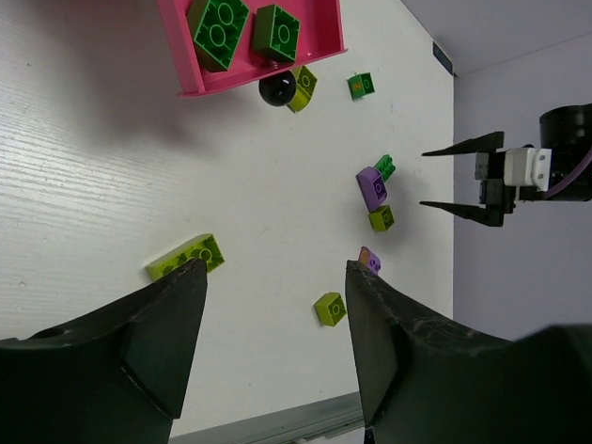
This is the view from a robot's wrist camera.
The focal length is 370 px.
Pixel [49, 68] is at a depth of 28.0 cm.
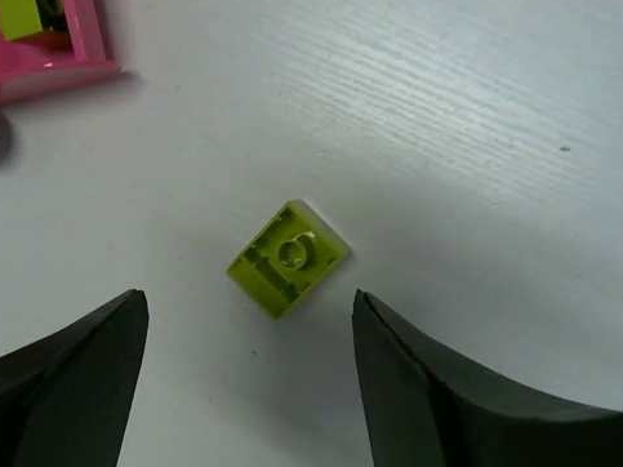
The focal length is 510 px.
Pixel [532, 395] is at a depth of 8.2 cm.
